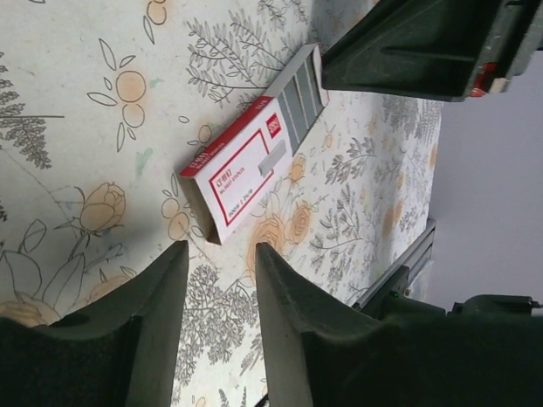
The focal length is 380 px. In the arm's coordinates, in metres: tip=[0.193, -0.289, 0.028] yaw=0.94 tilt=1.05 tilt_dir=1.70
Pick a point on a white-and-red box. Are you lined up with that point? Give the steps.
White-and-red box: at (237, 167)
Where the gripper would land, going straight down: (179, 236)
Offset right in the picture: about 0.025 m
Offset up in the picture: about 0.029 m
Picture right, in the arm's axes = (cos(yaw), sin(yaw)) = (cos(0.94), sin(0.94)) = (0.590, 0.808)
Picture up, in the arm's axes = (-sin(yaw), cos(yaw)) = (-0.808, 0.590)
Move = offset right * picture right + offset up * picture up = 0.025 * (0.590, 0.808) + 0.029 * (-0.808, 0.590) = (-0.009, 0.037) m
Goal = tip + move = (0.193, -0.289) + (-0.009, 0.037) = (0.184, -0.252) m
Distance to move = sqrt((-0.009)^2 + 0.037^2) = 0.038 m
Lined up (within 0.02 m)? 0.038 >= 0.02, so no
